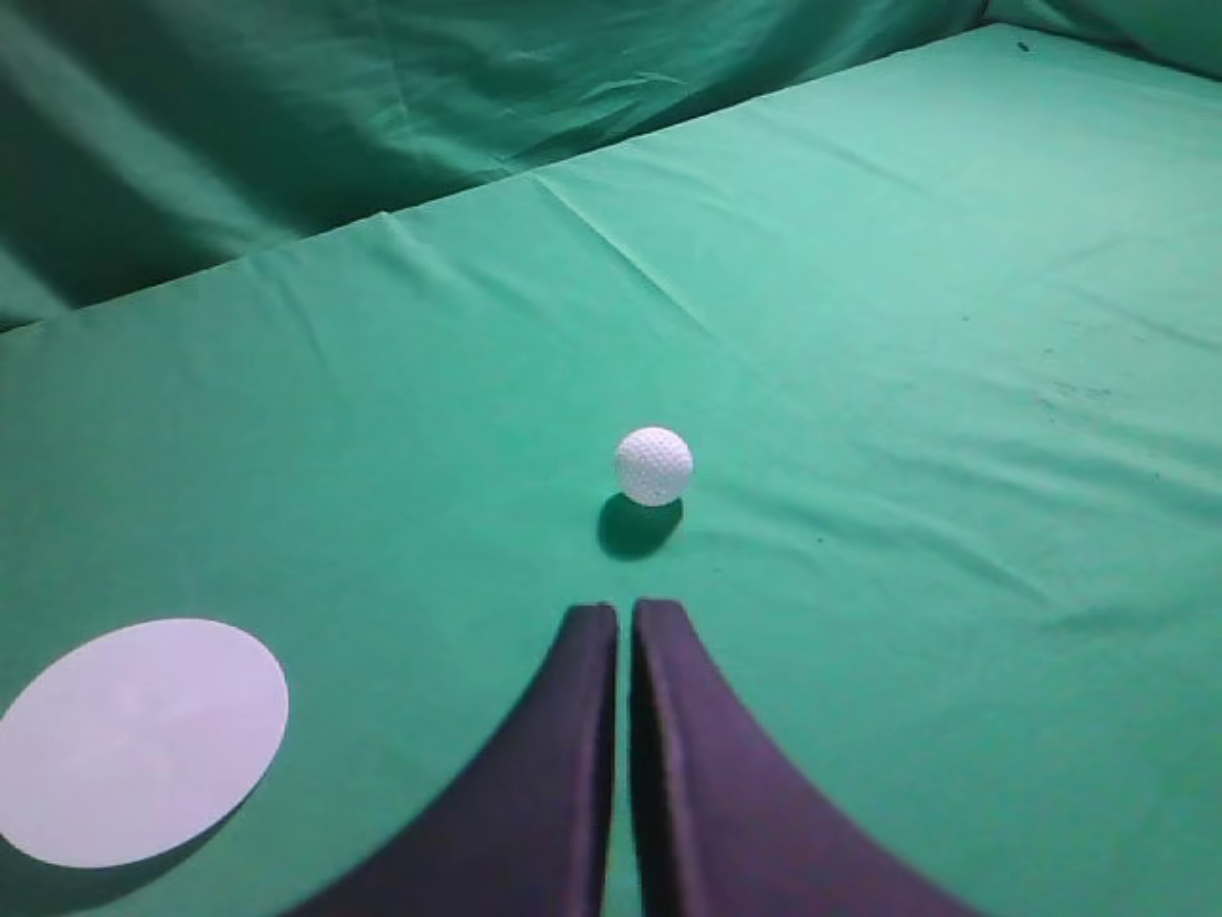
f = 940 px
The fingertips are 23.7 cm off the table.
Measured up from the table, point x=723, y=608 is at 0.0 cm.
